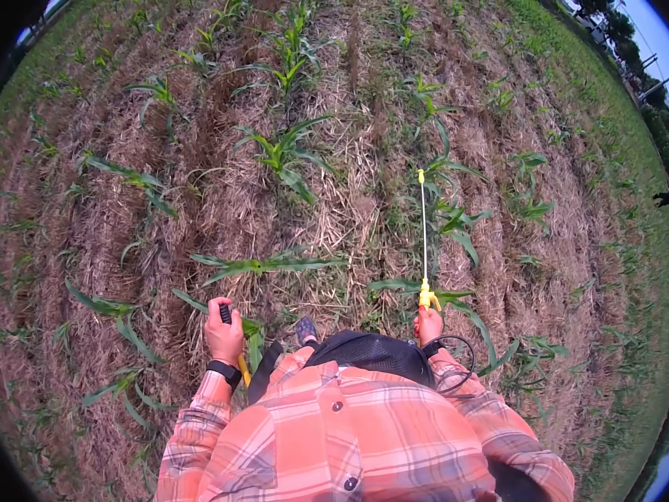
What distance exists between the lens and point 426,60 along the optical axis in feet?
5.385

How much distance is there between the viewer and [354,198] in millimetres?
1341

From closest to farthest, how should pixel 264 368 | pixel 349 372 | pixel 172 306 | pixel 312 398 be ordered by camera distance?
pixel 312 398
pixel 349 372
pixel 264 368
pixel 172 306

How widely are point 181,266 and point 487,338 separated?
4.497 feet

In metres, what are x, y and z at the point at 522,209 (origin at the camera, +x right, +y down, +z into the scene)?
(1.376, -0.319, 1.505)

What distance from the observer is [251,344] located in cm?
88.0

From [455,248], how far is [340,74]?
1415mm

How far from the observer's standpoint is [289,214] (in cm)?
131.9

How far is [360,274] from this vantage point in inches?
48.57

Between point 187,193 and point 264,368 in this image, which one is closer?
point 264,368

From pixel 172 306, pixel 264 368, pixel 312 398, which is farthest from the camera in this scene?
pixel 172 306

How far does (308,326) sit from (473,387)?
0.925 metres

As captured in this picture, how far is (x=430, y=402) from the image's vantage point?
0.749 feet

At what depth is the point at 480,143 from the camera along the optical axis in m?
1.532

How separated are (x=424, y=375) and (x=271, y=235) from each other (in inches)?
42.38

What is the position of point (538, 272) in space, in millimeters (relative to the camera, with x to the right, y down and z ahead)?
(1516, 153, 1466)

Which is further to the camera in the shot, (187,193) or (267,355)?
(187,193)

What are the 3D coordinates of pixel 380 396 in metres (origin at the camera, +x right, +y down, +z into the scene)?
(0.047, 0.151, 0.235)

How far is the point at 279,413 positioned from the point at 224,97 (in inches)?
64.41

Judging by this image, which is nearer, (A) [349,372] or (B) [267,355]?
(A) [349,372]

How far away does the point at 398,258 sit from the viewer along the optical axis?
4.285 ft

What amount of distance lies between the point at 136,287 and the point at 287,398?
52.31 inches

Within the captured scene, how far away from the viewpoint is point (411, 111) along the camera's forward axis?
1.564 meters
